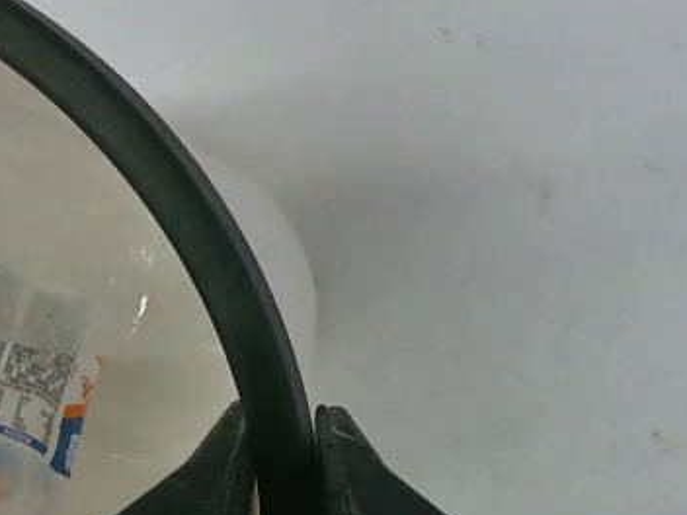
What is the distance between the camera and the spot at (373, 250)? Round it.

38 cm.

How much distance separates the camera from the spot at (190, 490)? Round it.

9 cm.

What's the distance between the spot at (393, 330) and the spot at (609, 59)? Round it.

17 cm.

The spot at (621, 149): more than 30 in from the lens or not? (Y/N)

N.

